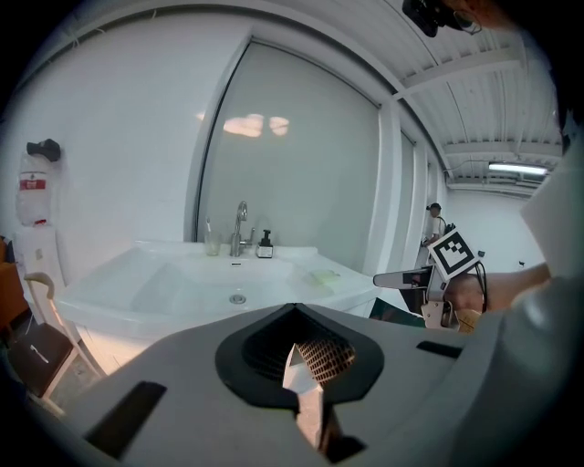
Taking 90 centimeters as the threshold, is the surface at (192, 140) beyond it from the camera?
No
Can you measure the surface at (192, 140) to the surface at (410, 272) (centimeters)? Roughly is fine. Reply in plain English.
Estimated: 92 centimeters.
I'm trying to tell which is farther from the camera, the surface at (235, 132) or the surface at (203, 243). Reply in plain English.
The surface at (235, 132) is farther.
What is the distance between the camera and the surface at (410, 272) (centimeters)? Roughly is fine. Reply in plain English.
I'd estimate 20 centimeters.
